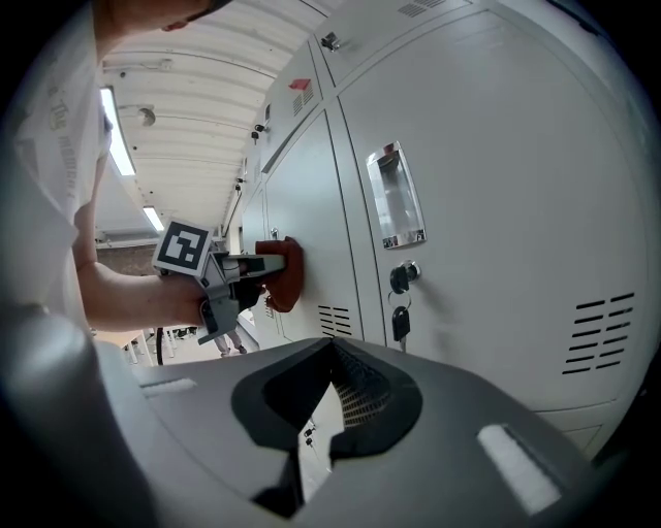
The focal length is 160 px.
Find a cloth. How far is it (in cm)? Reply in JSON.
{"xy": [283, 285], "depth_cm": 24.8}
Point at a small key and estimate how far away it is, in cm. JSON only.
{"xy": [400, 318], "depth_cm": 11.1}
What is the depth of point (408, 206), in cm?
13.2
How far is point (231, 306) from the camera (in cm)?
19.2
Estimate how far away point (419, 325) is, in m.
0.130
